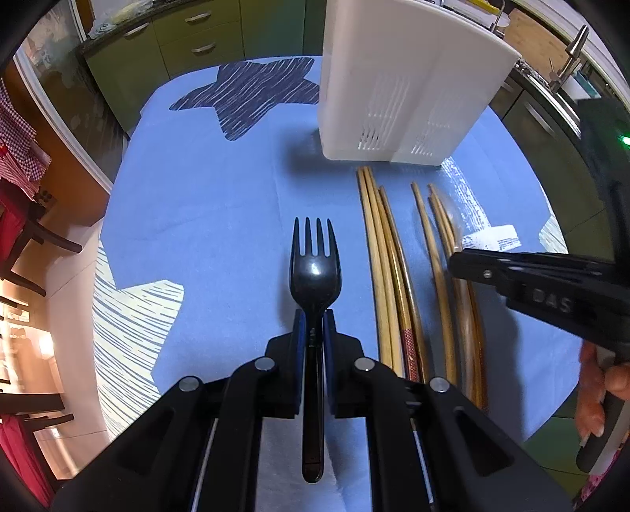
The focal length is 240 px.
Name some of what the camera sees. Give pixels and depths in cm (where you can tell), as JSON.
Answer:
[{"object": "blue cloth", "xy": [221, 197], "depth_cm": 19.6}, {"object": "sink tap", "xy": [571, 51]}, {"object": "white slotted utensil holder", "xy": [402, 87], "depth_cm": 13.1}, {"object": "black plastic fork", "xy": [315, 272], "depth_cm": 12.4}]

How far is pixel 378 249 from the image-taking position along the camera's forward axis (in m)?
0.185

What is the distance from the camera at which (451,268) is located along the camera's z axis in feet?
0.507

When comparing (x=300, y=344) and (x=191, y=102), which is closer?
(x=300, y=344)

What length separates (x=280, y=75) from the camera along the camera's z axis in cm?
27.0

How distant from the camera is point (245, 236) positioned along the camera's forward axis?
18.5 centimetres

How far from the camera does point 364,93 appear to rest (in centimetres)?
14.0

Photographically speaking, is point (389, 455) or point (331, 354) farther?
point (331, 354)

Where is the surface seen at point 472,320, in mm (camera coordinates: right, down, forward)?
(135, 52, 168)

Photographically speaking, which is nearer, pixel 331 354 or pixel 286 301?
pixel 331 354

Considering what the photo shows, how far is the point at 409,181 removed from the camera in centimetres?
21.5

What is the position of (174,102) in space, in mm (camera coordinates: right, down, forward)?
(-194, -218, 247)

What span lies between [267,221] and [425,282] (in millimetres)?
137

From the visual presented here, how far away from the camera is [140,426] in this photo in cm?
4.3

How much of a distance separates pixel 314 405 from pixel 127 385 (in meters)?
0.164

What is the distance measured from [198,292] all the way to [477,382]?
0.782ft

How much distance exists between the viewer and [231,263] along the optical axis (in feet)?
0.581

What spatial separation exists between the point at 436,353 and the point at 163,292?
22.0 cm
